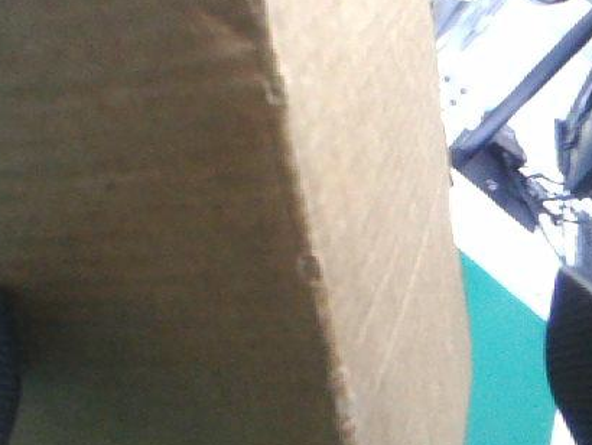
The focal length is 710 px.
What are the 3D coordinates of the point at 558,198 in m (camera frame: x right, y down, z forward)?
(0.484, -0.046, 1.348)

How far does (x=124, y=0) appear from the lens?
90 mm

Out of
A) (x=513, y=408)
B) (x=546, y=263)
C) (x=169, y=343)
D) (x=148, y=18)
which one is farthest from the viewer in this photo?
(x=546, y=263)

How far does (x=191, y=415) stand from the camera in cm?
12.5

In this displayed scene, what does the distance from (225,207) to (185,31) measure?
2.6 cm

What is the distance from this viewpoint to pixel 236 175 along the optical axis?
0.100 m

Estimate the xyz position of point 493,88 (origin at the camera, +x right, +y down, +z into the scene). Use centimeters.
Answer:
(41.9, -28.5, 151.6)

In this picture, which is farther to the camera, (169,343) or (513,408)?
(513,408)

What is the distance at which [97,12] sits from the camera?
92mm

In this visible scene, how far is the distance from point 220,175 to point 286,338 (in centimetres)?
2.8

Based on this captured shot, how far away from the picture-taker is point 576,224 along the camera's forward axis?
4.419 ft

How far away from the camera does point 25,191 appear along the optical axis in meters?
0.109

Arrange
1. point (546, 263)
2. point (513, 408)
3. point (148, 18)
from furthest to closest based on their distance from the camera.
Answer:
point (546, 263), point (513, 408), point (148, 18)

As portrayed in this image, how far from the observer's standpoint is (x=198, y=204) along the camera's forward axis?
4.07 inches

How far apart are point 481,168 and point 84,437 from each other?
123.4 cm

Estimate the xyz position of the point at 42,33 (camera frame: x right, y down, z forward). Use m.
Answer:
(-0.035, -0.026, 0.095)

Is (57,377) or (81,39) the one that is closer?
(81,39)

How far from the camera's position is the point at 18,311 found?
12.1 cm

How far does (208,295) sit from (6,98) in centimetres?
4.2

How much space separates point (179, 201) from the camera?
0.104 metres

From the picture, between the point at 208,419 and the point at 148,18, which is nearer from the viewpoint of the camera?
the point at 148,18

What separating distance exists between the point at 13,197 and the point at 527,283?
3.405 feet

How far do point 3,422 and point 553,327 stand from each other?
3.52 inches
